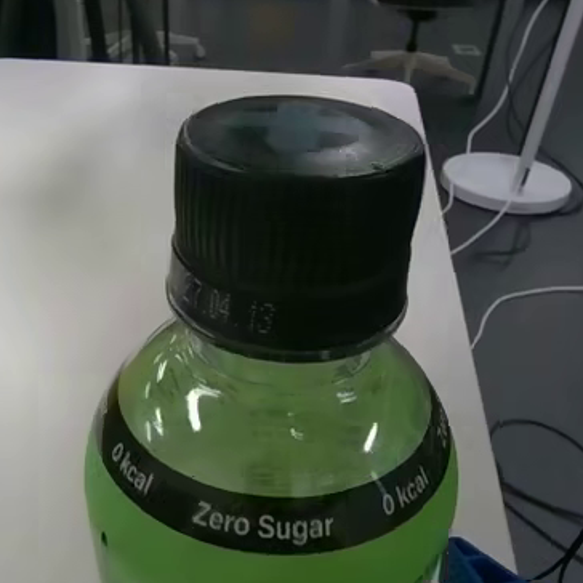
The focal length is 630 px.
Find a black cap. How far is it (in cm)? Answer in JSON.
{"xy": [274, 226], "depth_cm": 6.8}
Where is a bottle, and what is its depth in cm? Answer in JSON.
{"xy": [269, 505], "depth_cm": 8.2}
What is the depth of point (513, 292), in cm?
182.7
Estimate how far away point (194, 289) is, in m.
0.078
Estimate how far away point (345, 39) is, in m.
4.064
